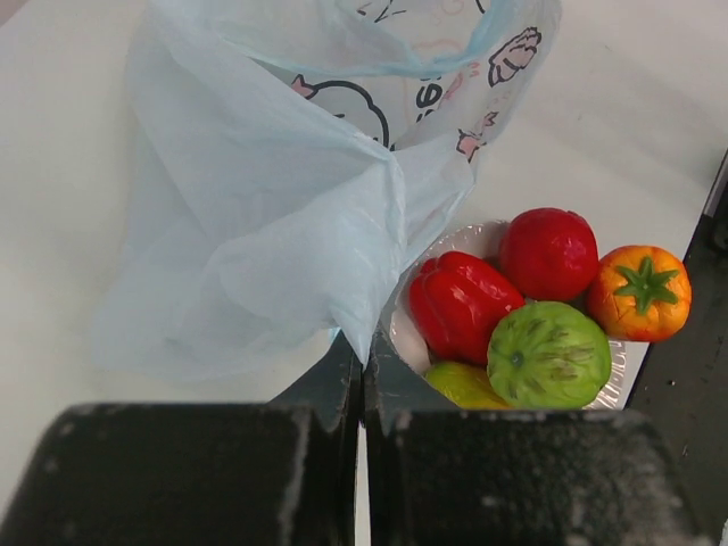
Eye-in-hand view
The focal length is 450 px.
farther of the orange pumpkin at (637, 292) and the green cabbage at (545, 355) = orange pumpkin
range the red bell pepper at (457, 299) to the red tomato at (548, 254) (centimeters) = 7.8
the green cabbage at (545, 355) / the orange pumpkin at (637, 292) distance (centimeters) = 12.7
